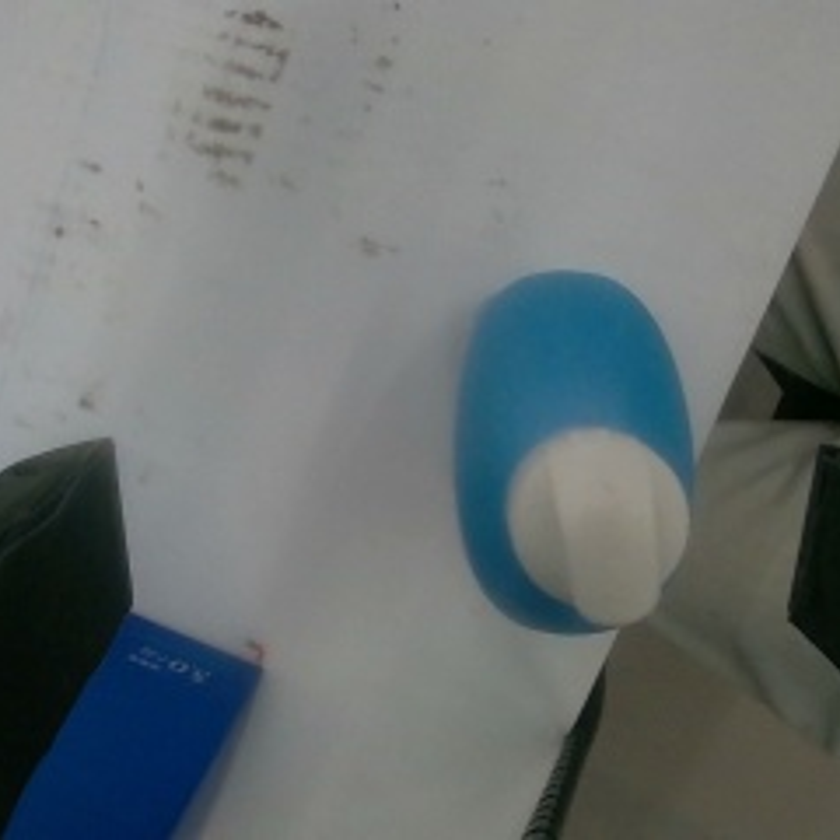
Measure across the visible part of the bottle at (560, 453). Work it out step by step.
Real size ≈ 4.9 cm
Endpoints: (456, 453), (691, 453)
Size in pixels = 691 − 456 = 235 px
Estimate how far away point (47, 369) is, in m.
0.342
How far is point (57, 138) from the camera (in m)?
0.329
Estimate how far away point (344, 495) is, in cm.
33.7
